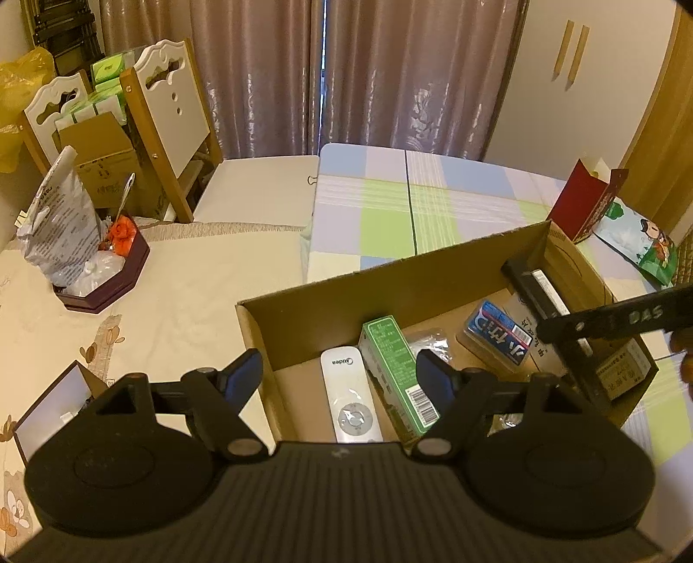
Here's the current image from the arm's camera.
### the red paper bag at (x=589, y=208) further from lens than the dark tray at (x=108, y=277)
Reply YES or NO.
NO.

### the blue packet at (x=496, y=338) further from lens than the green carton at (x=396, y=373)
Reply YES or NO.
YES.

### the box at (x=390, y=282) further from lens than pixel (x=299, y=35)
Reply YES or NO.
NO.

### pixel (x=596, y=178) further from lens than the white Midea remote at (x=351, y=399)
Reply YES or NO.
YES.

### pixel (x=422, y=488) further from lens than pixel (x=361, y=284)
Reply YES or NO.
NO.

### pixel (x=566, y=118) further from lens than pixel (x=217, y=52)
Reply YES or NO.
NO.

### How far away from the viewer does pixel (x=525, y=177) sit, in cm?
Around 59.3 centimetres.

